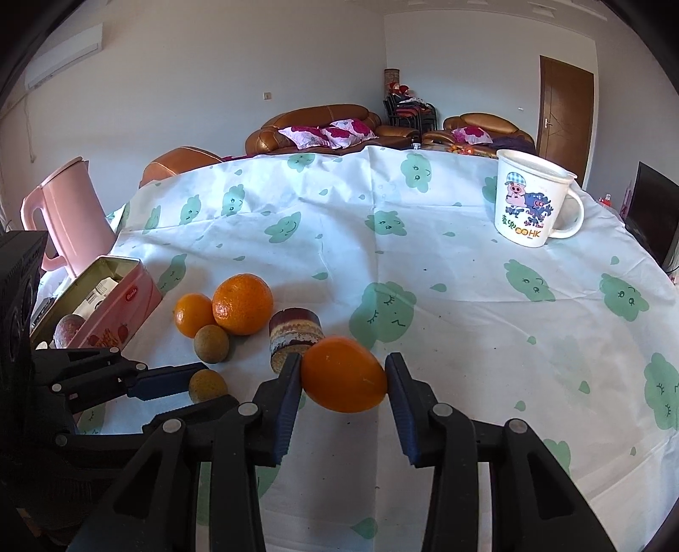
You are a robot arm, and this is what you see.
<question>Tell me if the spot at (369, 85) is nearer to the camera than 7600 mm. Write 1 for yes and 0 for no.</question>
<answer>1</answer>
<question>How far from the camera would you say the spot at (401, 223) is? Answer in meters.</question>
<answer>0.288 m</answer>
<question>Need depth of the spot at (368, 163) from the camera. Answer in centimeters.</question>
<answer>33.9 cm</answer>
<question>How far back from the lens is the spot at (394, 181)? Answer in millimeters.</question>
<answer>335 mm</answer>
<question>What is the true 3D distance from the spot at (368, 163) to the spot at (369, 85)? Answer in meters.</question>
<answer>4.154 m</answer>
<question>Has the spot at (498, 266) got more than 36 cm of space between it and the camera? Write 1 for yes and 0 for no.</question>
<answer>0</answer>
